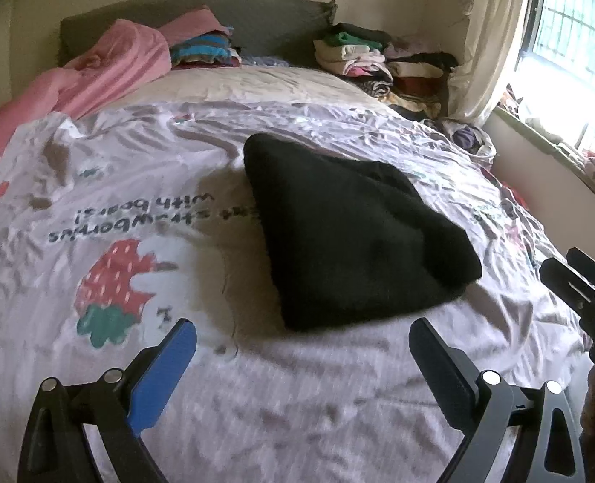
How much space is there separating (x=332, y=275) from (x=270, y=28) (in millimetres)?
2035

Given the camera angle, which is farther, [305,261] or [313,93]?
[313,93]

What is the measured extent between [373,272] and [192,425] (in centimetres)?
16.8

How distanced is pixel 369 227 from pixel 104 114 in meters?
0.689

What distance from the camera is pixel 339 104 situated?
0.843 m

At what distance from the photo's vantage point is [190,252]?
23.6 cm

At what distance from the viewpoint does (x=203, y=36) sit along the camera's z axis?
114.3cm

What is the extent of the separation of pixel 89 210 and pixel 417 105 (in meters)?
1.950

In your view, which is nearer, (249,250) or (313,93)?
(249,250)

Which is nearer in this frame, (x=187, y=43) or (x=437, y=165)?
(x=437, y=165)

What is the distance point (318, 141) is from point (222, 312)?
0.386 m

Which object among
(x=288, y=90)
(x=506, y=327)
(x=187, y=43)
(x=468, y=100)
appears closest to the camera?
(x=506, y=327)

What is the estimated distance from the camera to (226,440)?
124 mm

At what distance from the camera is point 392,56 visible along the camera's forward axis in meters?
1.400

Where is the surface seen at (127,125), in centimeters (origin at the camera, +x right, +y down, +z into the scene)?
(-34.0, -23.6, 40.8)

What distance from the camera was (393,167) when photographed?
1.085 ft

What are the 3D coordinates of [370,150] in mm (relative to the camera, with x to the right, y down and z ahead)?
(146, -183, 495)

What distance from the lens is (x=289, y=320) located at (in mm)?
180

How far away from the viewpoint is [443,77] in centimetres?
150.6

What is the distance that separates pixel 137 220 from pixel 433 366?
29.3 cm

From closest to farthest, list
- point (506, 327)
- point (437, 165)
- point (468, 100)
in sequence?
point (506, 327) → point (437, 165) → point (468, 100)

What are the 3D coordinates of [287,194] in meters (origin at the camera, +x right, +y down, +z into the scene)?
(-0.008, -0.039, 0.220)

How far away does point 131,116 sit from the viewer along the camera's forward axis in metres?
0.501
